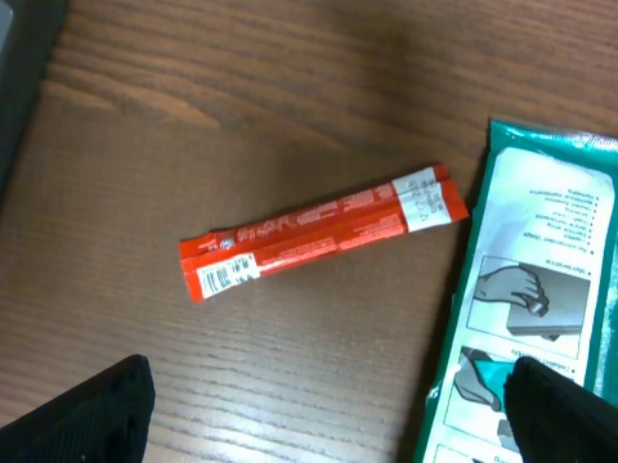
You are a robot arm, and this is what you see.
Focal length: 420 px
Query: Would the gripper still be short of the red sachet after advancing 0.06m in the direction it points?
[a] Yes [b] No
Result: [a] Yes
